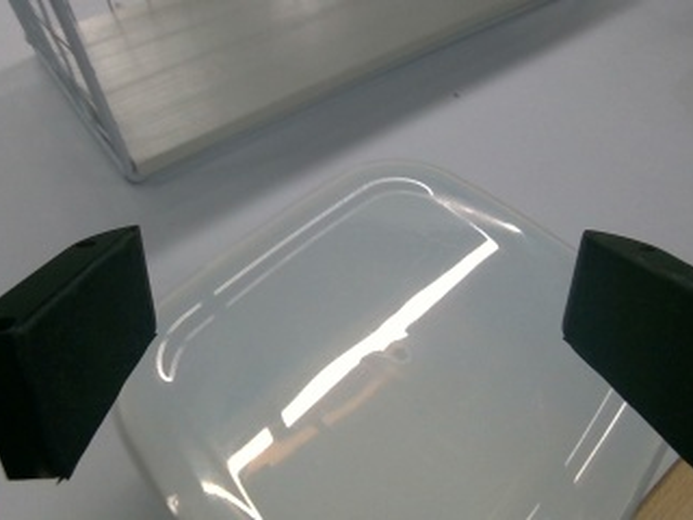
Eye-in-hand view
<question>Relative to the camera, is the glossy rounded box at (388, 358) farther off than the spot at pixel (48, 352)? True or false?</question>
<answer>True</answer>
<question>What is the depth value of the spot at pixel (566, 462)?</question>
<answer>The distance between the camera and the spot at pixel (566, 462) comes out to 16.5 cm.</answer>
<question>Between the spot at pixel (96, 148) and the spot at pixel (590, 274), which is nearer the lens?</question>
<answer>Comparing the spot at pixel (590, 274) and the spot at pixel (96, 148), the smaller distance from the camera belongs to the spot at pixel (590, 274).</answer>
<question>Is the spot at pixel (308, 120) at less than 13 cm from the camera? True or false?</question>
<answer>False</answer>
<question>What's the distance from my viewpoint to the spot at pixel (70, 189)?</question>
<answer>Seen from the camera, the spot at pixel (70, 189) lies at a depth of 22.8 cm.</answer>
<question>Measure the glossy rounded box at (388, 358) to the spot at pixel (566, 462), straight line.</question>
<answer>Measured in 3D, the distance from the glossy rounded box at (388, 358) to the spot at pixel (566, 462) is 7.0 cm.</answer>
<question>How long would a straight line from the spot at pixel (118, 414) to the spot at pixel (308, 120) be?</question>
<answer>Measured in 3D, the distance from the spot at pixel (118, 414) to the spot at pixel (308, 120) is 18.2 cm.</answer>
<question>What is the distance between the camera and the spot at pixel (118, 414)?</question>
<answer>The distance between the camera and the spot at pixel (118, 414) comes out to 16.4 cm.</answer>
